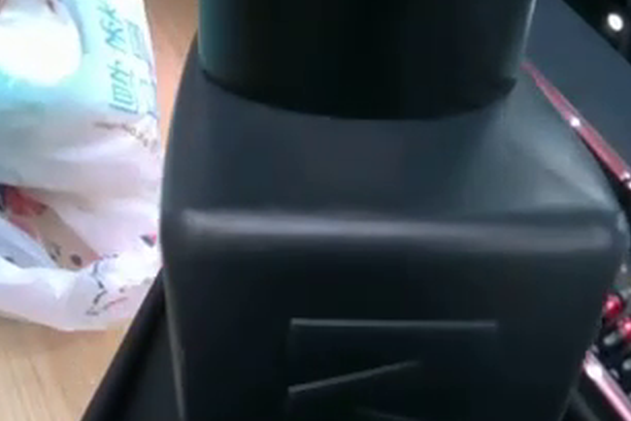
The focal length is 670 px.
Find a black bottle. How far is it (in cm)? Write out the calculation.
Position in the image: (399, 232)
Edges: (165, 264), (619, 264)
Span in the image = 619 - 165 = 454 px
Real span ≈ 3.6 cm
Depth = focal length · real span / span in the image = 670 · 3.6 / 454 = 5.3 cm
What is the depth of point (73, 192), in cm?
31.3
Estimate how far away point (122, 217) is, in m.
0.332
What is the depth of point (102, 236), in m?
0.324
